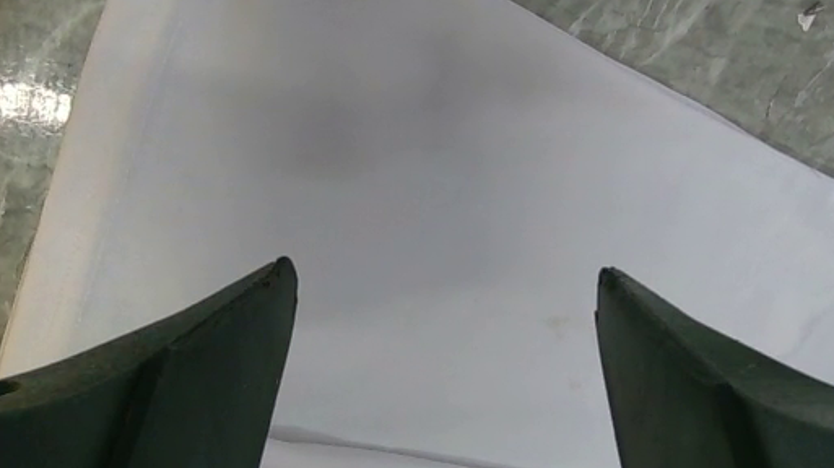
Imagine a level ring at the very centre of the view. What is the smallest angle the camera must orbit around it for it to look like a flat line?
roughly 57°

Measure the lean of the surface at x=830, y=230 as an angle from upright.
roughly 90°

